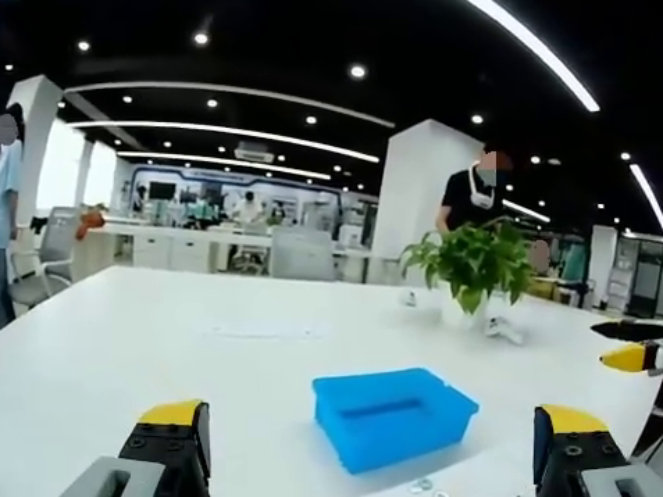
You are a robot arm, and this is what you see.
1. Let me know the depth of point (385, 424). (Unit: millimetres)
approximately 310 mm
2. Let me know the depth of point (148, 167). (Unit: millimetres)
approximately 5072 mm
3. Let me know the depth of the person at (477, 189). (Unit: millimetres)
approximately 1703 mm
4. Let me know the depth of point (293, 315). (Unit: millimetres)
approximately 725 mm
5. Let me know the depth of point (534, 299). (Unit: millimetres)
approximately 1377 mm
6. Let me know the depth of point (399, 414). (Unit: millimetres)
approximately 331 mm
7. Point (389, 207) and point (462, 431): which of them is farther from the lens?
point (389, 207)
